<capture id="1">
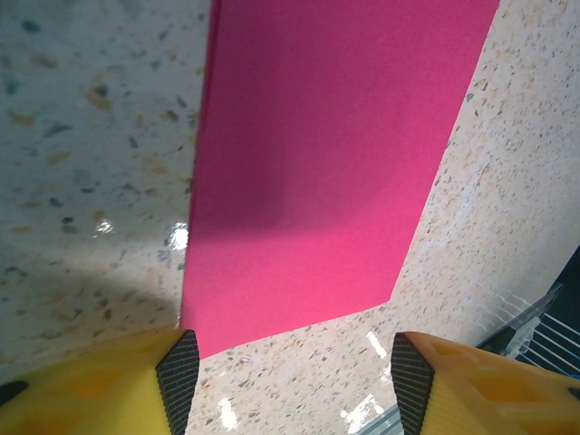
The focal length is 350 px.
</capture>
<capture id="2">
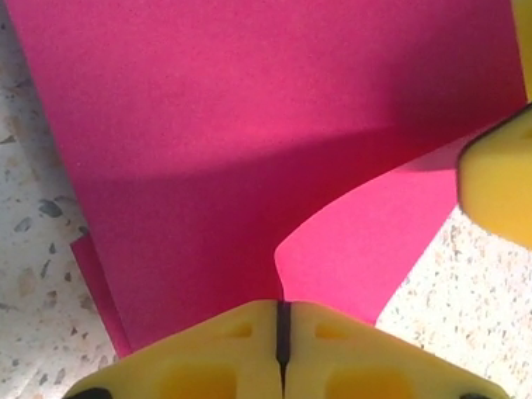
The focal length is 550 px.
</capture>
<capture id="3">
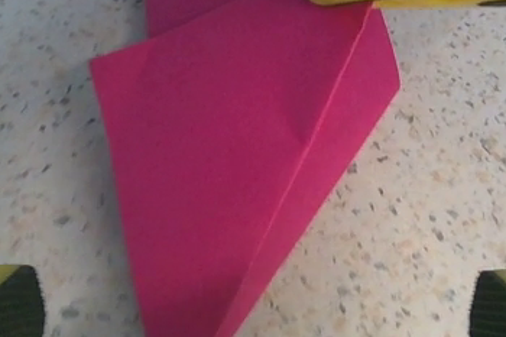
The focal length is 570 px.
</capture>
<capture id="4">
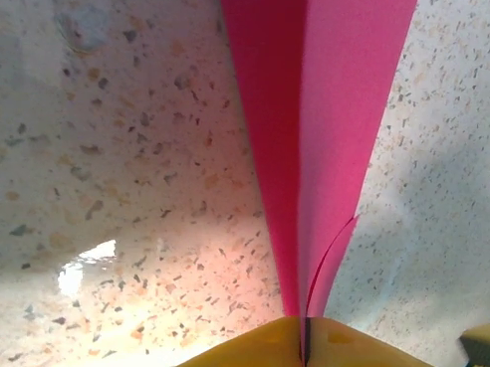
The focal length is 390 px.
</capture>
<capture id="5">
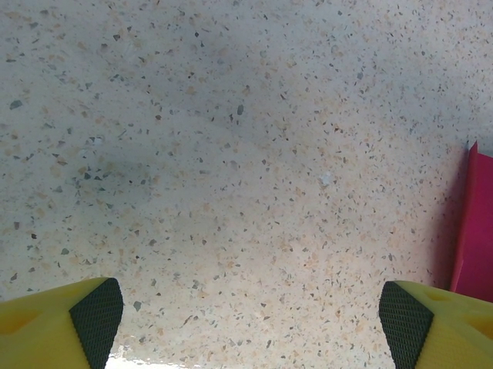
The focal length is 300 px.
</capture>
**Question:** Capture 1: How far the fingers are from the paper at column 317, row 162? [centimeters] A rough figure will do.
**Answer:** 5 cm.

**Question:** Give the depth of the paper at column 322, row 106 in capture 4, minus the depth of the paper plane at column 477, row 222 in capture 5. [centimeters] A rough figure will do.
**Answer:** -11 cm.

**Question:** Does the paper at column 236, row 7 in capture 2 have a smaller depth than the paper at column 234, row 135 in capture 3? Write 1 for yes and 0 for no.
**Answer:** 1

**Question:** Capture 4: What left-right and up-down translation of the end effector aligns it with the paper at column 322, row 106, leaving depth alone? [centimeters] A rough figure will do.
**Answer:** Right by 0 cm and up by 5 cm.

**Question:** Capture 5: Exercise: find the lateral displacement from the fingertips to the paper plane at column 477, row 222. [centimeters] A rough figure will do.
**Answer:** Right by 17 cm.

